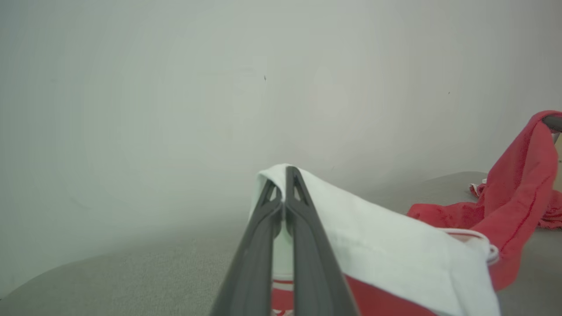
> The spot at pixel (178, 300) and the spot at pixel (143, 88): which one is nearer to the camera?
The spot at pixel (178, 300).
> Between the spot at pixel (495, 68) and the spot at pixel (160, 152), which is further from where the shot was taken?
The spot at pixel (495, 68).
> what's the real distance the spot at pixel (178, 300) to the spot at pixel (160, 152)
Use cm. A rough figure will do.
28 cm.
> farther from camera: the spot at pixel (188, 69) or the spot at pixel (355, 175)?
The spot at pixel (355, 175).
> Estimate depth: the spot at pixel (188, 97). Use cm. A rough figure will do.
41 cm.
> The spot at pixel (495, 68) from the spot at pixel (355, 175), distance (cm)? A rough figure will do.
54 cm.
